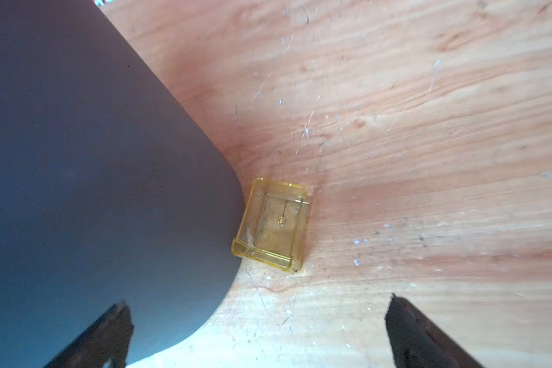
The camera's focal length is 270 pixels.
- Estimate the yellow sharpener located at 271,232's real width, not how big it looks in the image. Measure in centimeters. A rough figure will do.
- To grasp the yellow sharpener located at 271,232, the gripper must open about 5 cm.
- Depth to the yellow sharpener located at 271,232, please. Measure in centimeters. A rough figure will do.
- The distance from the camera to the yellow sharpener located at 271,232 is 23 cm.
